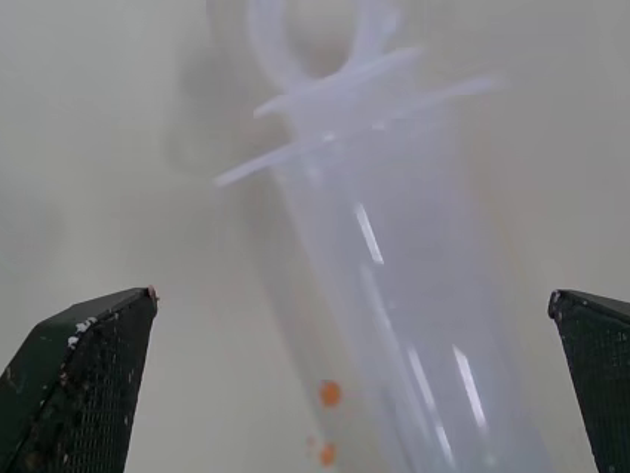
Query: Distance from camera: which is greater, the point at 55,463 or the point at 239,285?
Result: The point at 239,285 is further.
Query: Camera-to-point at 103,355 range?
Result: 7.8 centimeters.
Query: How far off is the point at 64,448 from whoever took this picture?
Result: Maybe 6.5 centimeters.
